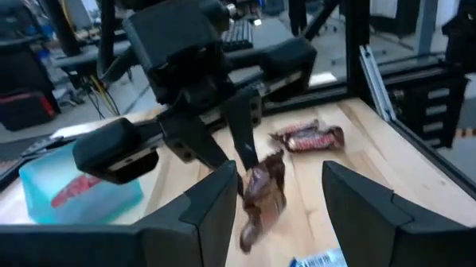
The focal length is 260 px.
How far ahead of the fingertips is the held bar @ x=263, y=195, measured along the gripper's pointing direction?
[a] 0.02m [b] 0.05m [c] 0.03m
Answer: c
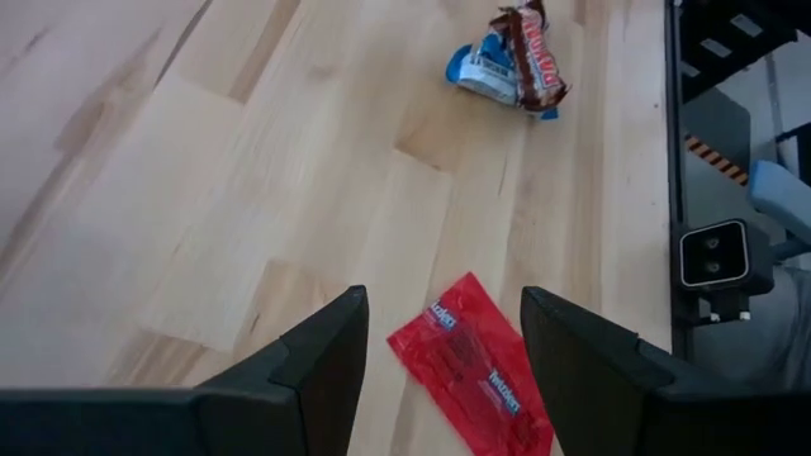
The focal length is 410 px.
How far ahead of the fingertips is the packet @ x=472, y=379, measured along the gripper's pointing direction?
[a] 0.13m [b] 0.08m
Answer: b
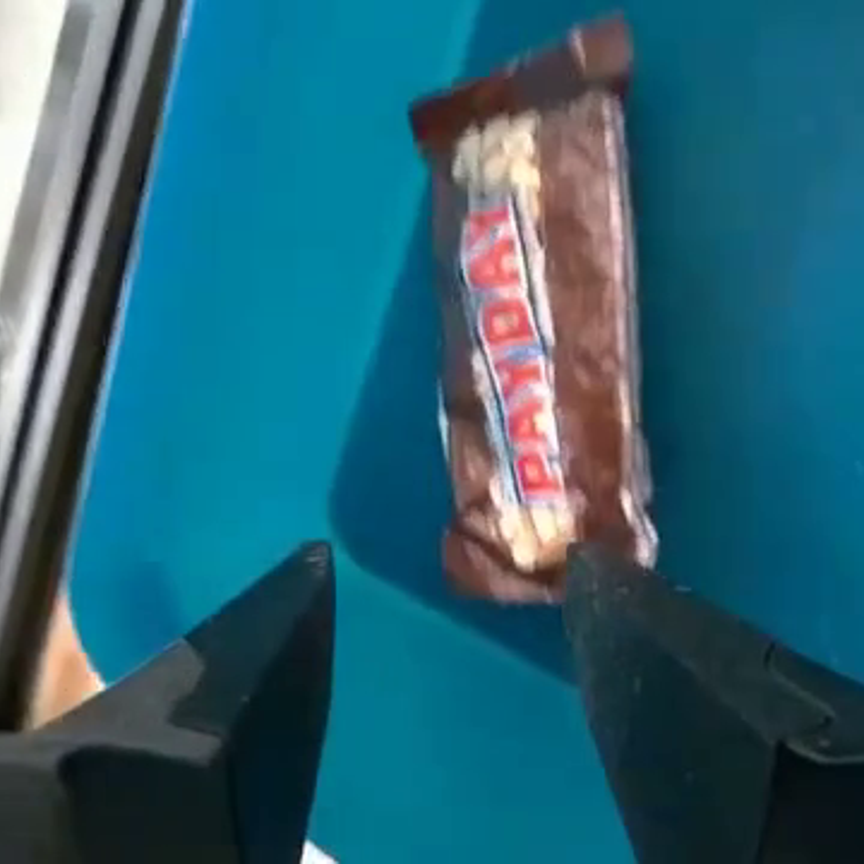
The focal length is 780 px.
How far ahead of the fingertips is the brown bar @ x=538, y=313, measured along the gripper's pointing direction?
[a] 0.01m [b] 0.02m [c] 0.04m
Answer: c
